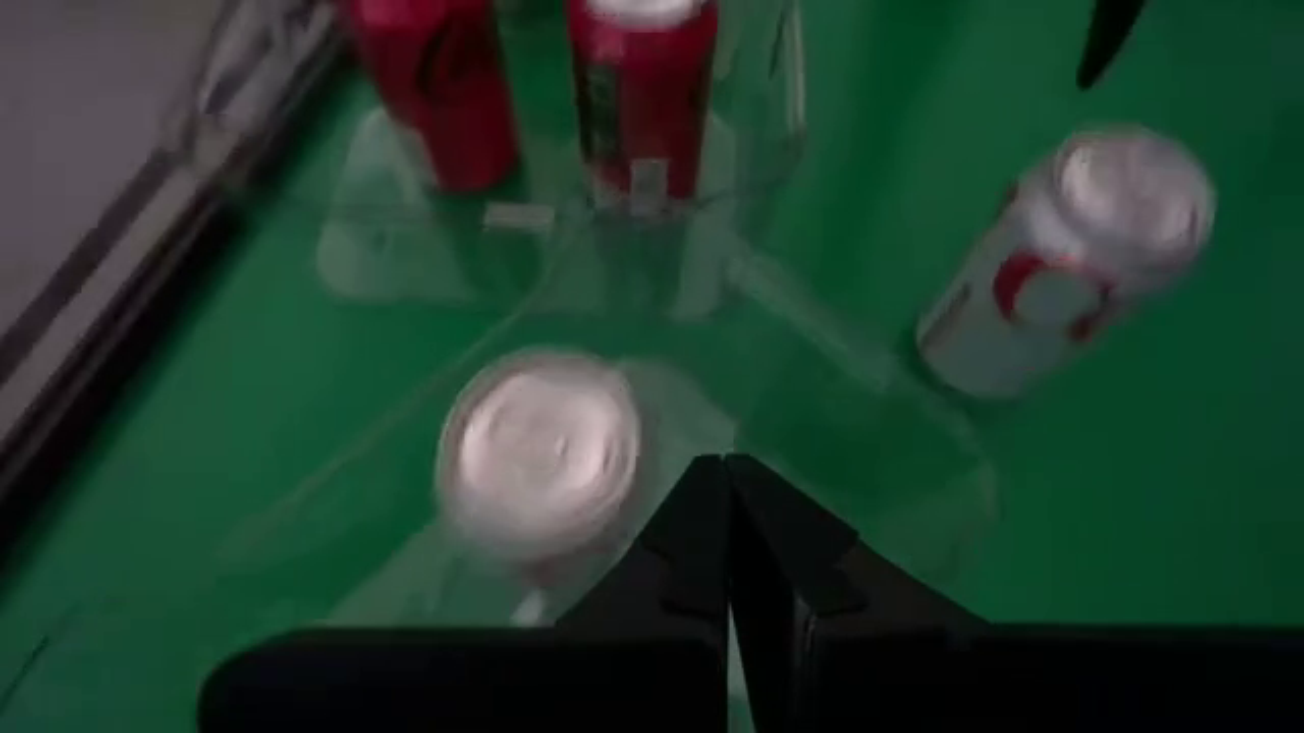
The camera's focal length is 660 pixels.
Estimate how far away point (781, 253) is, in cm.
37.8
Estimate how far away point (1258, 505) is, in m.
0.320
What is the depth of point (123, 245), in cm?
35.6
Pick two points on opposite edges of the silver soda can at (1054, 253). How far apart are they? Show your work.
Physical span: about 6.1 cm
Endpoints: (1010, 194), (1106, 322)
Span in pixels = sqrt((1106 - 1010)^2 + (322 - 194)^2) = 160 px
